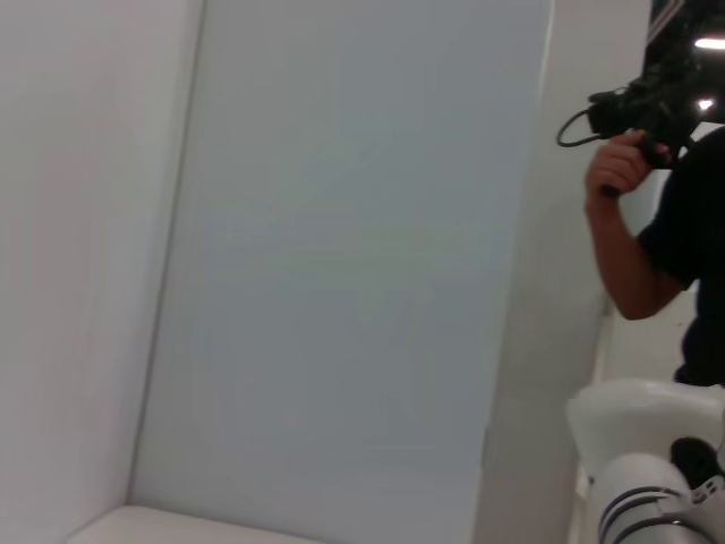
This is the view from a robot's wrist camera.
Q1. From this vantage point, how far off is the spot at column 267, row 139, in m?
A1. approx. 0.809 m

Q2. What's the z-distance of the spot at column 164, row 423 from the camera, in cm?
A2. approx. 81.6 cm

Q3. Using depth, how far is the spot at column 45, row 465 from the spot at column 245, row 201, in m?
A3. approx. 0.350 m

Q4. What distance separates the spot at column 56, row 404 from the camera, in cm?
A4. approx. 63.2 cm

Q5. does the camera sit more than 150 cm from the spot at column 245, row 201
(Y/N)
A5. N

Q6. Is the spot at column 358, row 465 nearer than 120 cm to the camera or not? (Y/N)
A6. Y

